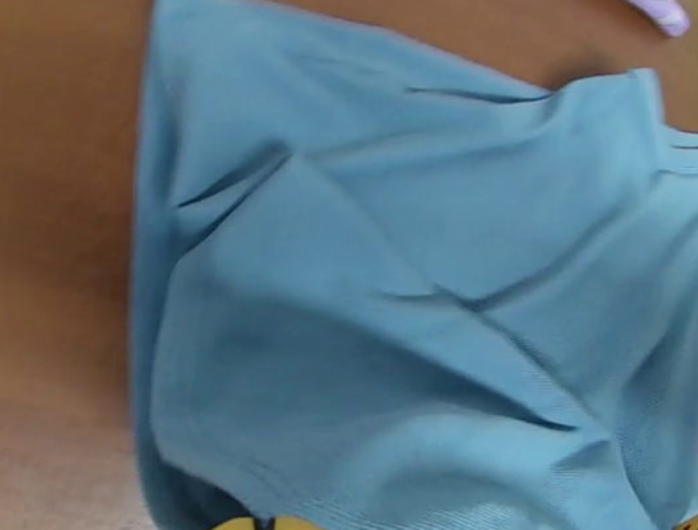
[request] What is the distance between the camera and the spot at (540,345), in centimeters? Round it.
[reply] That's 29 centimeters.
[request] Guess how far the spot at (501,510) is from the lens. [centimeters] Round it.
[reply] Estimated at 25 centimeters.
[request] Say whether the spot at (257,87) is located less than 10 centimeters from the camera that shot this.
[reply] No
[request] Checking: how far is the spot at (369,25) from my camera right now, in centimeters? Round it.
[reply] The camera is 28 centimeters from the spot at (369,25).
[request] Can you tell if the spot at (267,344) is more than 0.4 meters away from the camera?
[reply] No
